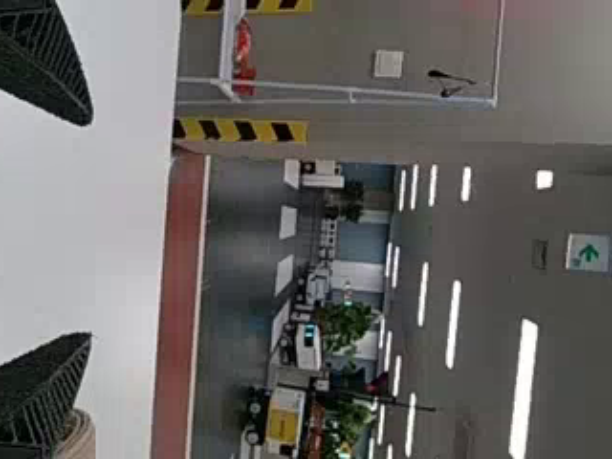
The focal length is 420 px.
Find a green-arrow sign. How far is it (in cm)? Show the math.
Pixel: (591, 253)
Edges: (590, 234), (590, 270)
Size in pixels = 270 − 234 = 36 px
True size ≈ 22.7 cm
Distance from the camera = focal length × true size / size in pixels = 420 × 22.7 / 36 = 264.8 cm
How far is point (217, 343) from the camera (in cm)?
383.4
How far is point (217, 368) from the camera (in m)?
3.89
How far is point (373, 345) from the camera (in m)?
12.07
